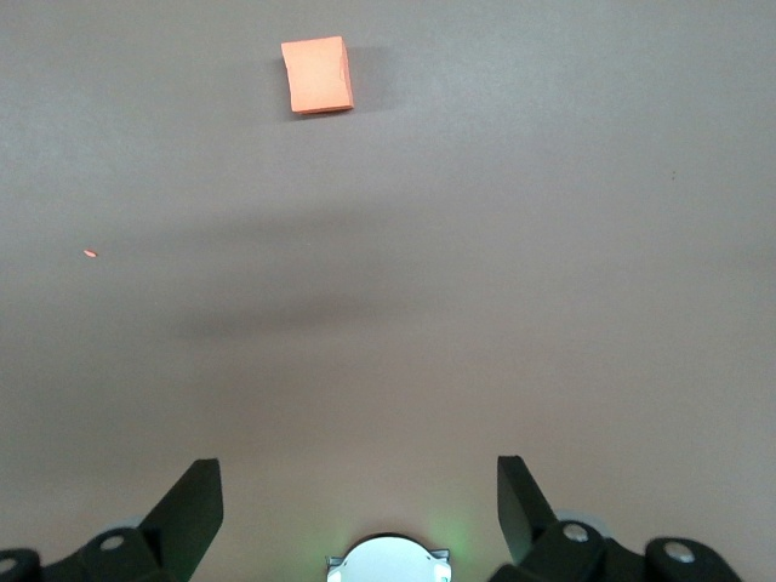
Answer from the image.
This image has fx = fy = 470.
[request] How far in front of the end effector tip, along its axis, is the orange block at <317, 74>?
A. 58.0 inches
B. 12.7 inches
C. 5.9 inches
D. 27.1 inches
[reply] B.
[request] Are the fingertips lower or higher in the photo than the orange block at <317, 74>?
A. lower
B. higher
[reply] A.
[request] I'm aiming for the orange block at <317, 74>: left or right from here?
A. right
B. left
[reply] B.
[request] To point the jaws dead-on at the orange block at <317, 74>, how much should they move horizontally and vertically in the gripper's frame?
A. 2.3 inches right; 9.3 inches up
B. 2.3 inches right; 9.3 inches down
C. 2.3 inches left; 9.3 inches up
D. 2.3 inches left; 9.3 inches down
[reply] C.
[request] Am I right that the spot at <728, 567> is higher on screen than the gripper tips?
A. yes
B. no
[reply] B.
